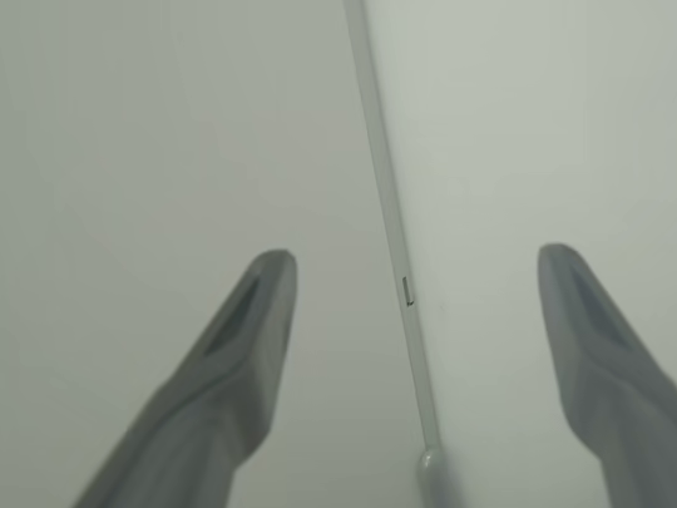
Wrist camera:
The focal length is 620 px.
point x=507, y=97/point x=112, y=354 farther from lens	point x=507, y=97
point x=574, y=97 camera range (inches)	21.3
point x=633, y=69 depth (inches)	19.6
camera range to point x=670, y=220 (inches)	20.3
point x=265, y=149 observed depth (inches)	23.2
